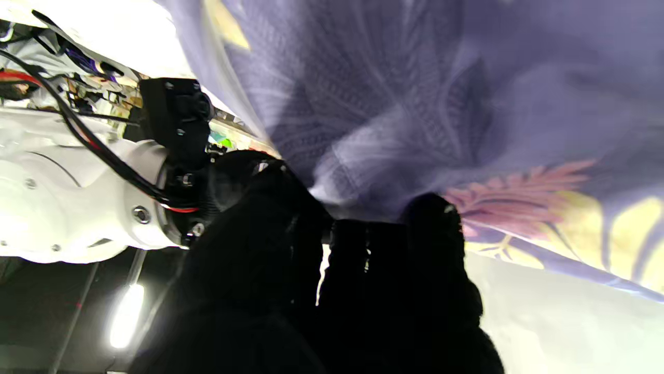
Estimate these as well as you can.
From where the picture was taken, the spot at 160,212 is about 7in away.
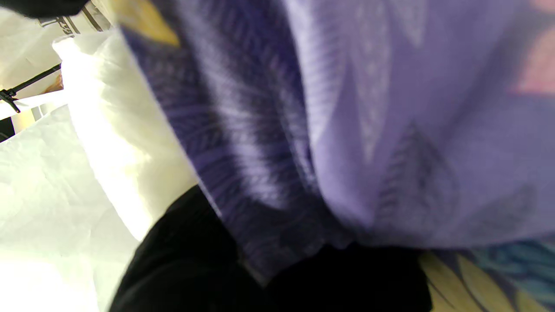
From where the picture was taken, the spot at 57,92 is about 40in away.
